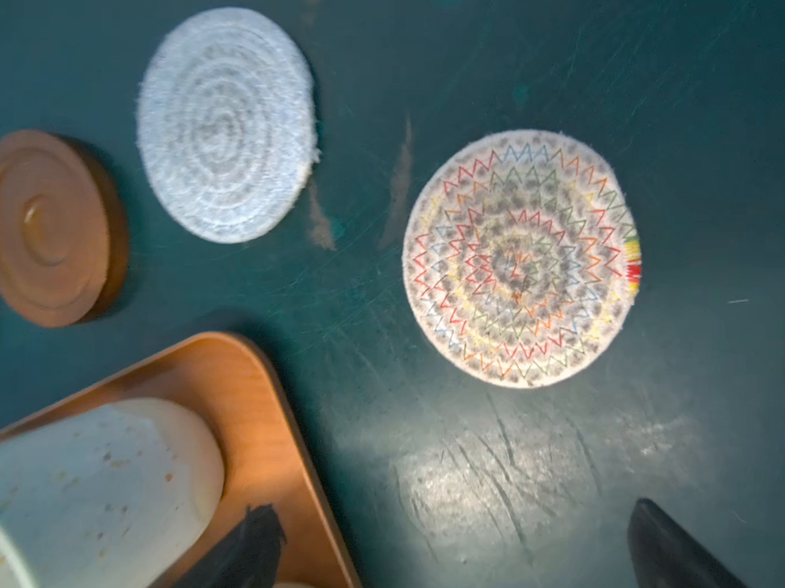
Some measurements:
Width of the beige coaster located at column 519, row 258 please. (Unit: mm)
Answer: I'd put it at 105 millimeters.
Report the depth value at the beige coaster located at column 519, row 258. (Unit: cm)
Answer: The beige coaster located at column 519, row 258 sits about 17.2 centimeters away.
